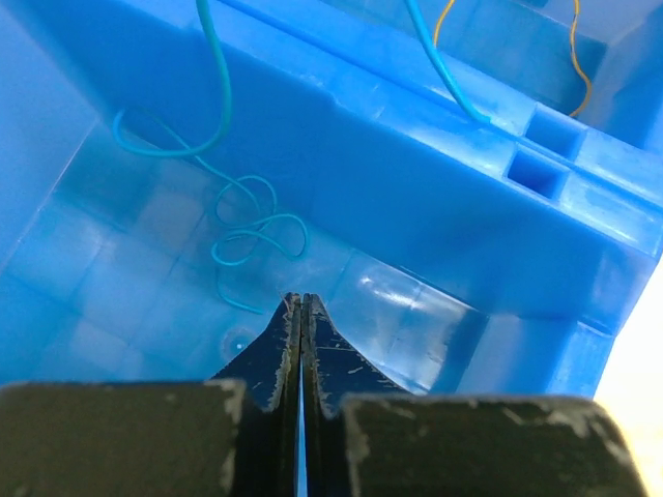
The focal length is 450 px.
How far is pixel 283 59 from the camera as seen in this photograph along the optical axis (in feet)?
0.32

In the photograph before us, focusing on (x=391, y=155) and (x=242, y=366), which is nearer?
(x=242, y=366)

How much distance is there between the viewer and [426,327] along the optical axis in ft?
0.66

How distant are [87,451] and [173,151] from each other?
17.6 centimetres

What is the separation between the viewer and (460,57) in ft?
0.74

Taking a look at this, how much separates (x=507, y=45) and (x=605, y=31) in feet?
0.15

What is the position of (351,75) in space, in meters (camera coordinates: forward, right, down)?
(0.100, 0.004, -0.039)

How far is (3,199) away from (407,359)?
0.18 meters

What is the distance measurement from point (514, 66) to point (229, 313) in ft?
0.60

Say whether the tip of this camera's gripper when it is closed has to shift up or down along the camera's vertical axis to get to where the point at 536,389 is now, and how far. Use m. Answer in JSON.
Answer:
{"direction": "down", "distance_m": 0.028}

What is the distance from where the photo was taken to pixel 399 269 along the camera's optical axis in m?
0.20

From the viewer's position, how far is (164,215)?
0.20m

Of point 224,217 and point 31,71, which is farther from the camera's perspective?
point 224,217

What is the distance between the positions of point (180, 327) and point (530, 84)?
20.5cm

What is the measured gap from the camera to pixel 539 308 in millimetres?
163

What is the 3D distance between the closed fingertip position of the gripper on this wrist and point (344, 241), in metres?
0.06

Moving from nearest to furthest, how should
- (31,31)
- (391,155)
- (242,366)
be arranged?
(242,366) < (391,155) < (31,31)

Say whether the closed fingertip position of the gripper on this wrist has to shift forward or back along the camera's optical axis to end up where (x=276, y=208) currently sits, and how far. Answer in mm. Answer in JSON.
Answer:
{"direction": "forward", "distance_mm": 53}

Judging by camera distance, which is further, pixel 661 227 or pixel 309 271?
pixel 309 271

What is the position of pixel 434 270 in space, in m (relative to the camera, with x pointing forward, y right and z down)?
(0.182, 0.041, 0.009)

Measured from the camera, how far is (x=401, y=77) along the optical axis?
3.95 inches

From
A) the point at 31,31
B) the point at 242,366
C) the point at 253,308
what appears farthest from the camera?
the point at 253,308

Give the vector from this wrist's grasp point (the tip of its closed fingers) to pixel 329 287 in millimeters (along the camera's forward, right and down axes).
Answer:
(53, 9, -2)

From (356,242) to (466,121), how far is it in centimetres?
10.2

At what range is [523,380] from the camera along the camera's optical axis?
0.533 feet

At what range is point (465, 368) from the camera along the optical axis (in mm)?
201

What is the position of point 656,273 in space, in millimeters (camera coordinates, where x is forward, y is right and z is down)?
(219, 153, 12)
